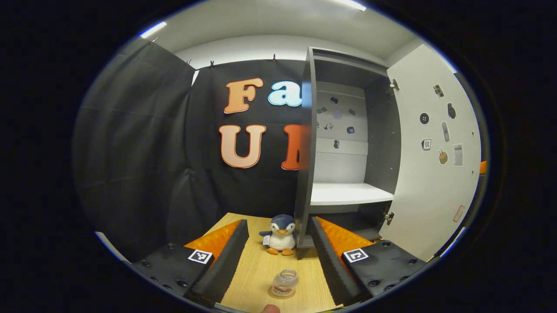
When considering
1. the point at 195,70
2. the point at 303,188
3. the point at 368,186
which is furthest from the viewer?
the point at 195,70

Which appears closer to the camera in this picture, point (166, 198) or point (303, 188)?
point (303, 188)

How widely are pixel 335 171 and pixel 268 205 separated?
50.2 cm

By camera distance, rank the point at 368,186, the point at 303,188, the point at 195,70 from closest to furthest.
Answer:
the point at 303,188 → the point at 368,186 → the point at 195,70

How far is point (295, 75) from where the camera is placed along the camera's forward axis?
861 mm

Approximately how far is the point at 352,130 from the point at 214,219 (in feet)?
3.860

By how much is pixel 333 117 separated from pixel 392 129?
0.318 metres

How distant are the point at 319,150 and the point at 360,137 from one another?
246 millimetres

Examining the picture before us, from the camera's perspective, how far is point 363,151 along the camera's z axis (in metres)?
0.633

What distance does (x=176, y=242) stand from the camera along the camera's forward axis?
60.5cm

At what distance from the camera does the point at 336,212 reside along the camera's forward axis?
0.648m

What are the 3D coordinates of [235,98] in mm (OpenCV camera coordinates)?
(-304, -485, 880)

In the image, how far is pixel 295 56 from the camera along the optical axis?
852mm

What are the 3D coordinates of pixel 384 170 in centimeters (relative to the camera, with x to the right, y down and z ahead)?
(46.3, 5.8, 47.6)

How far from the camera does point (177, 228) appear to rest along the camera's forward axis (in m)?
0.663

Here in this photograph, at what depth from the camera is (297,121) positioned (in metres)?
0.847

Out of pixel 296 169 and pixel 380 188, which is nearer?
pixel 380 188

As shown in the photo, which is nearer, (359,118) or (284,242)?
(284,242)

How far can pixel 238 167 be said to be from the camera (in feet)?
2.881

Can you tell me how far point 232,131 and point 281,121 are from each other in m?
0.337

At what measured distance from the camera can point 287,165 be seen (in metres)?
0.842

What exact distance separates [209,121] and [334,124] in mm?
837

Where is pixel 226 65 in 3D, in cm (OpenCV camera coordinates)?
(-43.7, -90.4, 87.5)
